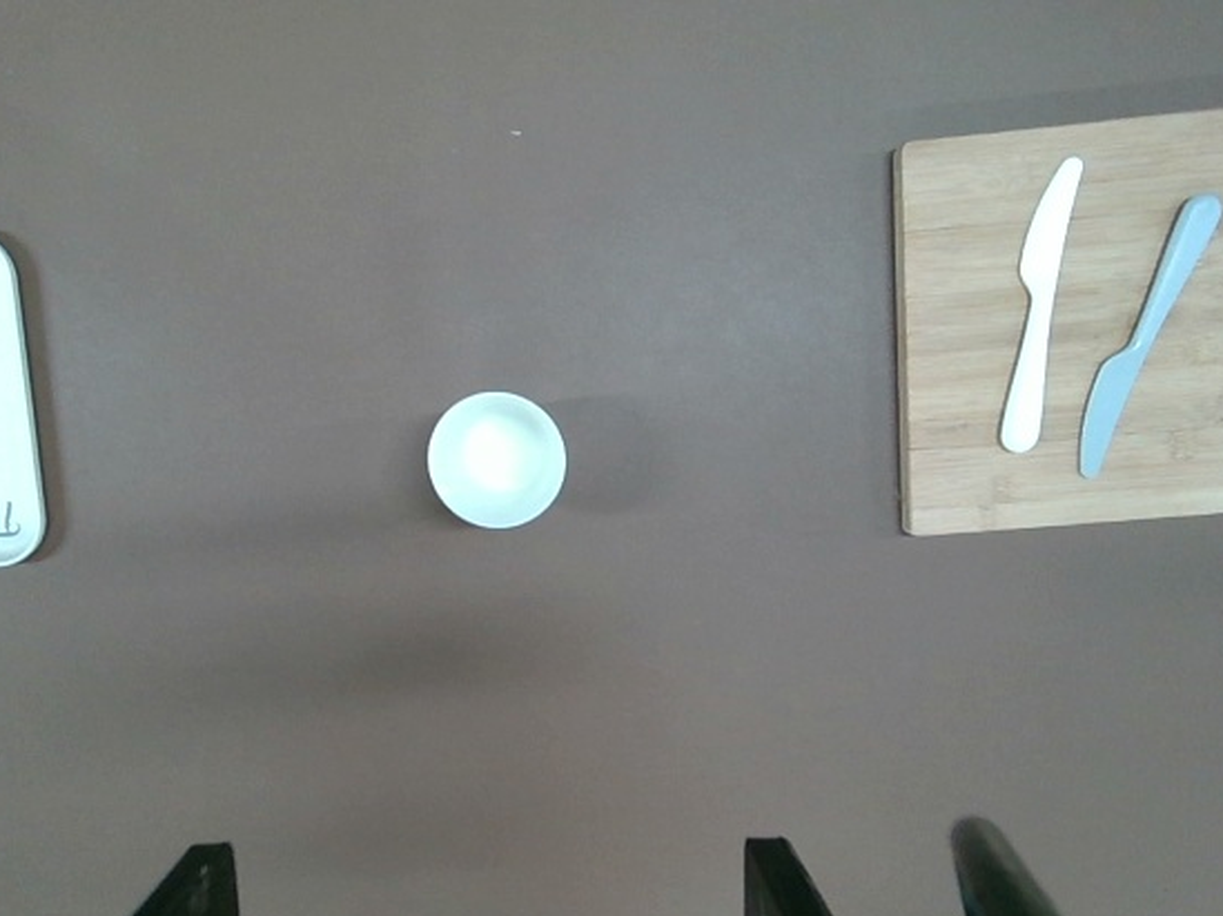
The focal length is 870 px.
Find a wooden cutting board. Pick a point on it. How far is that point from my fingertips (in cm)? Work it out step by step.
Where the fingertips would meet: pixel (489, 852), depth ≈ 16.4 cm
Wooden cutting board: pixel (965, 190), depth ≈ 51.1 cm
Ahead = object depth − fingertip depth = 51.1 − 16.4 = 34.7 cm
Right of the fingertips ≈ 26.1 cm
Down from the fingertips ≈ -26.7 cm
Straight-line distance = √(ahead² + right² + down²) = √(34.7² + 26.1² + (-26.7)²) = 51.0 cm
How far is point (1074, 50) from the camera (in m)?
0.508
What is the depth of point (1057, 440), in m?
0.532
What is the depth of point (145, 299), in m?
0.555
